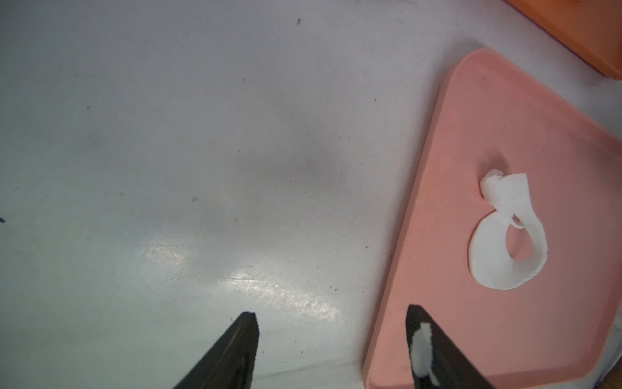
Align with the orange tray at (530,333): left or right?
right
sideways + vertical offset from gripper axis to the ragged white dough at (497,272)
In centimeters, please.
right by 16.5 cm, then down by 6.2 cm
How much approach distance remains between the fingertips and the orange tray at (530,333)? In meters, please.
0.094 m
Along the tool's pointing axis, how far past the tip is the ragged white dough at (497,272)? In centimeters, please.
8.6 cm
